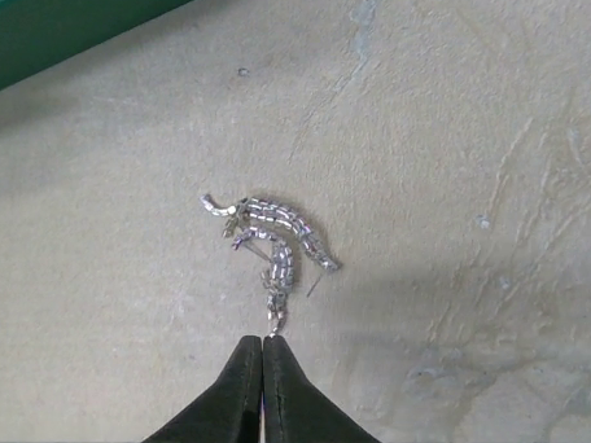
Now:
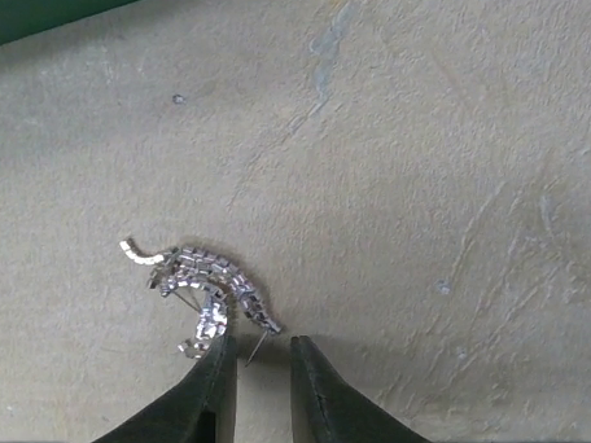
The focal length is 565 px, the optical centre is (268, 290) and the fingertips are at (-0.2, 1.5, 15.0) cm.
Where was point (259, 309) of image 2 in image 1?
[319, 249]
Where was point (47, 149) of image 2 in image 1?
[140, 124]
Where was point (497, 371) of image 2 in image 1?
[540, 299]
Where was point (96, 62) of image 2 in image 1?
[177, 48]
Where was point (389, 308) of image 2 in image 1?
[434, 244]
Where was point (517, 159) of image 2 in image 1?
[542, 97]
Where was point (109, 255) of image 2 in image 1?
[191, 210]
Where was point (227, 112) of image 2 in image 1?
[283, 78]
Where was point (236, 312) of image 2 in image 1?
[299, 254]
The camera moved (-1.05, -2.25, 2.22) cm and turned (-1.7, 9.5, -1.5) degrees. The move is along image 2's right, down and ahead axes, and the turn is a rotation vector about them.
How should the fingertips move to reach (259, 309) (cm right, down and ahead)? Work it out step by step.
Match in image 1: (319, 249)
Lens distortion: small
Without the rotation = (319, 249) rotated by (1.7, -9.5, 1.5) degrees = (226, 232)
Parallax in y = 232 - 309 = -77 px
Pixels from centre = 232 - 290 = -58 px
Depth = (focal length · move down - pixels from centre · move ahead) / parallax = (565 · (-2.25) - (-58) · 2.22) / (-77) = (-1271.25 - (-128.76)) / (-77) = -1142.49 / (-77) = 14.8 cm
Right of the camera = (x - centre x) · depth / focal length = (259 - 268) · 14.8 / 565 = -0.2 cm
Down from the camera = (y - centre y) · depth / focal length = (309 - 290) · 14.8 / 565 = 0.5 cm
From the fingertips = (right, down, depth) - fingertips = (-0.2, 0.5, 14.8) - (-0.2, 1.5, 15.0) = (0.0, -1.0, -0.2) cm
Between the fingers? maybe
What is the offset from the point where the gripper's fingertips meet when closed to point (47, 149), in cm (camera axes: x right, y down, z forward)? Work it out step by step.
Match in image 1: (140, 124)
Lens distortion: small
Without the rotation = (140, 124) rotated by (1.7, -9.5, 1.5) degrees = (40, 91)
Parallax in y = 91 - 149 = -58 px
Pixels from centre = 91 - 290 = -199 px
Depth = (focal length · move down - pixels from centre · move ahead) / parallax = (565 · (-2.25) - (-199) · 2.22) / (-58) = (-1271.25 - (-441.78)) / (-58) = -829.47 / (-58) = 14.3 cm
Right of the camera = (x - centre x) · depth / focal length = (47 - 268) · 14.3 / 565 = -5.6 cm
Down from the camera = (y - centre y) · depth / focal length = (149 - 290) · 14.3 / 565 = -3.6 cm
From the fingertips = (right, down, depth) - fingertips = (-5.6, -3.6, 14.3) - (-0.2, 1.5, 15.0) = (-5.4, -5.1, -0.7) cm
Between the fingers? no
